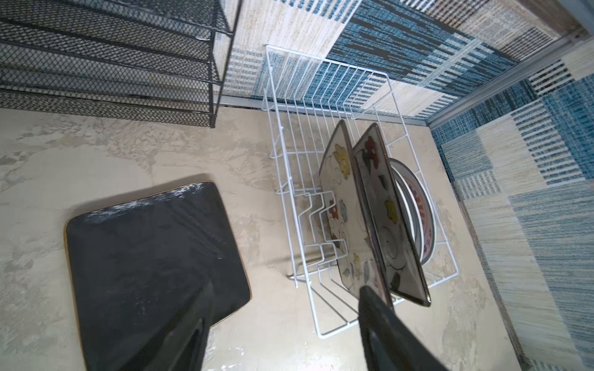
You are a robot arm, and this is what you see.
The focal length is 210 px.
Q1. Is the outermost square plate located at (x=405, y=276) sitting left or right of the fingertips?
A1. right

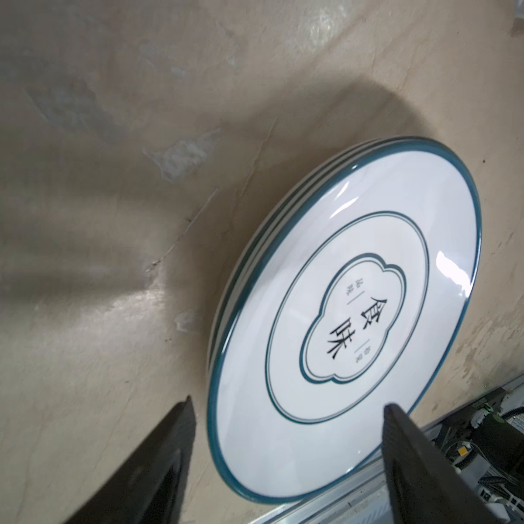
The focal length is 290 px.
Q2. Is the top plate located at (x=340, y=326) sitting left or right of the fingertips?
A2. right

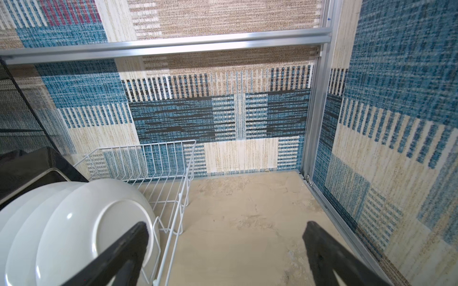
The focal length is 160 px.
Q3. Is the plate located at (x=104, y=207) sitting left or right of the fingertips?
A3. left

